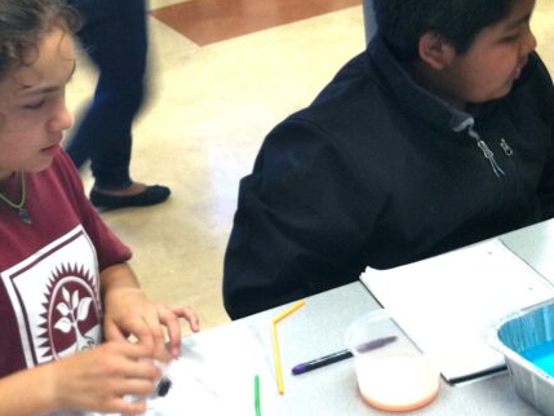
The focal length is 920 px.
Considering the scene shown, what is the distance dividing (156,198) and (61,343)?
5.24 ft

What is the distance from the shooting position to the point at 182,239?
99.7 inches

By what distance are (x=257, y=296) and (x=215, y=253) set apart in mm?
1204

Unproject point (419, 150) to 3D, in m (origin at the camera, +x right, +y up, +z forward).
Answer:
(0.19, 0.08, 1.26)

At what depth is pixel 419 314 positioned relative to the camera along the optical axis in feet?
3.48

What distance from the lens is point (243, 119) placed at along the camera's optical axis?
3.20m

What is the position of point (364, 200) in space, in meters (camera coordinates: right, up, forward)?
(0.12, 0.01, 1.22)

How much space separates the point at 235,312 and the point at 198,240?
4.09 feet

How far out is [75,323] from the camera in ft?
3.85

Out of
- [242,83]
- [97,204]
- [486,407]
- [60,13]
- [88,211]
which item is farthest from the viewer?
[242,83]

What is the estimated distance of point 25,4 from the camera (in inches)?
40.8

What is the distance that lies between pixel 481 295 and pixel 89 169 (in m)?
1.93

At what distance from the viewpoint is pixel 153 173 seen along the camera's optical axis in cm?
293

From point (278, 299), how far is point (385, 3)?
0.42m

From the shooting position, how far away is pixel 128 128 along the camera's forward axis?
2529 millimetres

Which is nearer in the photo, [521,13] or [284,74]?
[521,13]

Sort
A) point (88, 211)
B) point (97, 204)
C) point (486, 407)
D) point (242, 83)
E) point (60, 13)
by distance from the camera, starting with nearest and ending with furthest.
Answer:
point (486, 407)
point (60, 13)
point (88, 211)
point (97, 204)
point (242, 83)

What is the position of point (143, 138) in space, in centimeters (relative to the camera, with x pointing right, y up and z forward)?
(-45, 23, 317)

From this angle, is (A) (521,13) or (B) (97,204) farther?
(B) (97,204)

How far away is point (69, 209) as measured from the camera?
3.95ft

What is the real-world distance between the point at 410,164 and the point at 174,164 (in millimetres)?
1798

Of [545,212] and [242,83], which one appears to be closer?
[545,212]

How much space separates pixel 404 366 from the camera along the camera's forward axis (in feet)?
3.18
